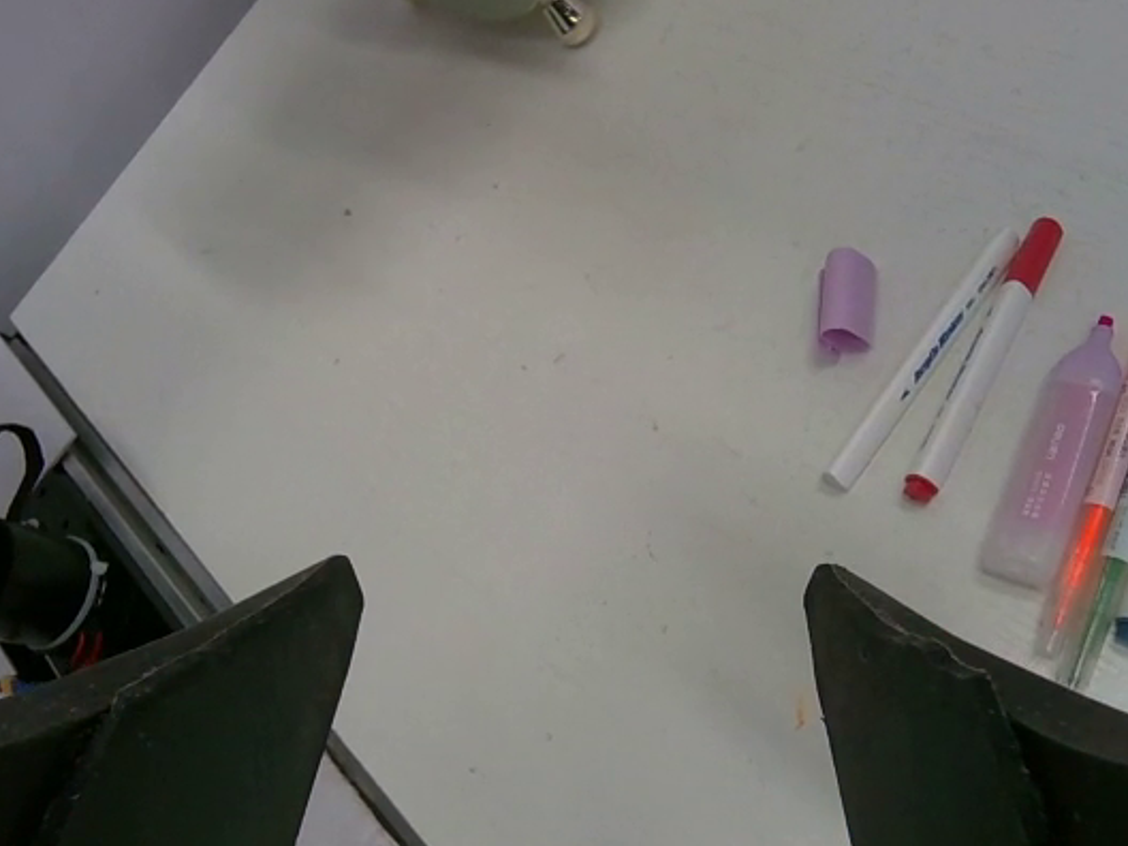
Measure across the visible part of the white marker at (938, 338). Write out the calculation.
Real span ≈ 12.4 cm
Edges: (835, 484), (1014, 231)
Span in pixels = √((1014 − 835)² + (484 − 231)²) = 310 px
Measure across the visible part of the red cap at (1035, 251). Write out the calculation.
Real span ≈ 2.8 cm
Edges: (1021, 280), (1053, 217)
Span in pixels = √((1053 − 1021)² + (280 − 217)²) = 71 px
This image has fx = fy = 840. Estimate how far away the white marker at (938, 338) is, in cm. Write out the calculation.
Distance = focal length × real span ÷ span in pixels = 840 × 12.4 ÷ 310 = 33.6 cm
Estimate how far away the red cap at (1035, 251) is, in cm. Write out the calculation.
Distance = focal length × real span ÷ span in pixels = 840 × 2.8 ÷ 71 = 33.1 cm
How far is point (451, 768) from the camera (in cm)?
35.7
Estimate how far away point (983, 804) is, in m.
0.081
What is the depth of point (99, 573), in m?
0.473
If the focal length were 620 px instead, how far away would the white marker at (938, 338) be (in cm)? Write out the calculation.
Distance = focal length × real span ÷ span in pixels = 620 × 12.4 ÷ 310 = 24.8 cm
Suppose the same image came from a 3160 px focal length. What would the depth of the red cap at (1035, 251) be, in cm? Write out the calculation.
Distance = focal length × real span ÷ span in pixels = 3160 × 2.8 ÷ 71 = 124.6 cm
